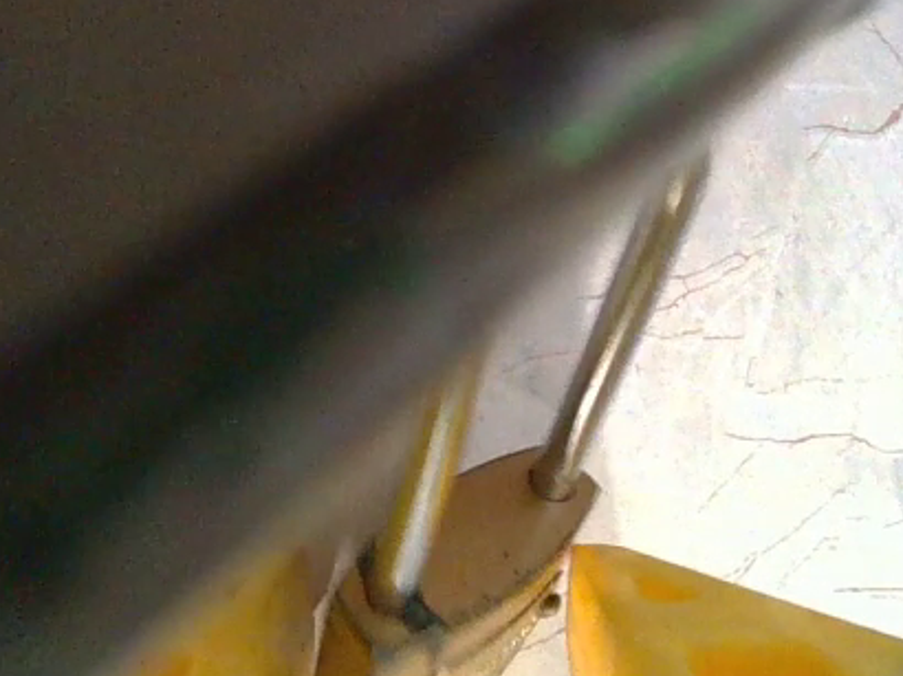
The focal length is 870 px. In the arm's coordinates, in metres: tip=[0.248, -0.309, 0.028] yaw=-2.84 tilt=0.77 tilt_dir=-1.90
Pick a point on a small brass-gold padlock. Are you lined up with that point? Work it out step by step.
Small brass-gold padlock: at (452, 584)
Going straight down, the gripper lands at: (435, 594)
Offset right in the picture: about -0.007 m
Offset up in the picture: about 0.004 m
Picture right, in the arm's axes = (cos(yaw), sin(yaw)) = (cos(-2.84), sin(-2.84)) = (-0.955, -0.297)
Picture up, in the arm's axes = (-sin(yaw), cos(yaw)) = (0.297, -0.955)
Move = offset right * picture right + offset up * picture up = -0.007 * (-0.955, -0.297) + 0.004 * (0.297, -0.955) = (0.008, -0.002) m
Goal = tip + move = (0.248, -0.309) + (0.008, -0.002) = (0.256, -0.311) m
Distance to move = sqrt(0.008^2 + (-0.002)^2) = 0.008 m
Lined up (within 0.02 m)? 0.008 < 0.02, so yes
